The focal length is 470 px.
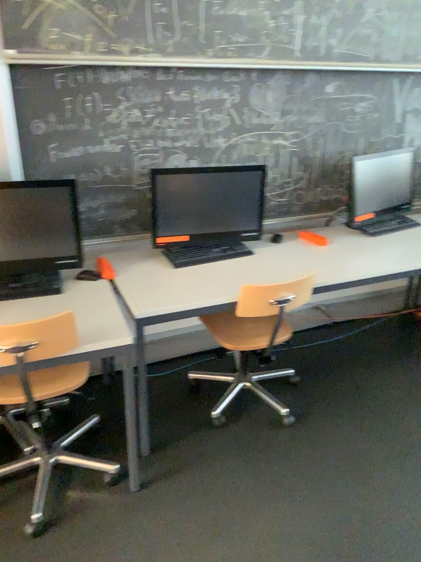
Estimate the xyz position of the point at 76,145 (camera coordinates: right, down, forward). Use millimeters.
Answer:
(-635, -621, 2230)

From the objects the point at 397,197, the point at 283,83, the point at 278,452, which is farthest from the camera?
the point at 397,197

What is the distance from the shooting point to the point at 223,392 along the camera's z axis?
98.7 inches

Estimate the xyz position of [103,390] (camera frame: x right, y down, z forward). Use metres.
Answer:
(-0.58, 0.63, 2.52)

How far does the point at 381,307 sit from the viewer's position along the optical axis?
3346 mm

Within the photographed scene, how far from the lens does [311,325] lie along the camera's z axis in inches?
127

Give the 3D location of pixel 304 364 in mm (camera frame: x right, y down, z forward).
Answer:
(569, 535, 2789)

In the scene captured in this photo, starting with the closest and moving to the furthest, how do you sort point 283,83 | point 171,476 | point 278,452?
point 171,476, point 278,452, point 283,83

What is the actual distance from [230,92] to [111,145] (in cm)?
68

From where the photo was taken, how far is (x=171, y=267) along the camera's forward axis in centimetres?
223

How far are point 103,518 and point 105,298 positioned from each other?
33.3 inches

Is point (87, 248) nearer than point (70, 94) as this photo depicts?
No

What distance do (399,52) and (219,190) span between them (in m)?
1.34

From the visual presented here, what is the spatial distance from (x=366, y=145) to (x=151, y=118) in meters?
1.37

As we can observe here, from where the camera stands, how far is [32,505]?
1.83 meters

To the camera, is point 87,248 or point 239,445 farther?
point 87,248

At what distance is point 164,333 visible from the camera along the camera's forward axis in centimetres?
297

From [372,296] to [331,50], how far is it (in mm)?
1735

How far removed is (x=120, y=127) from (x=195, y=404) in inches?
57.0

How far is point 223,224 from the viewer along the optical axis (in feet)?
7.81

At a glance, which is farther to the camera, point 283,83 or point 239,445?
point 283,83

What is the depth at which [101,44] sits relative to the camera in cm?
201

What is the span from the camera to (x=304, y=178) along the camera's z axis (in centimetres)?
280
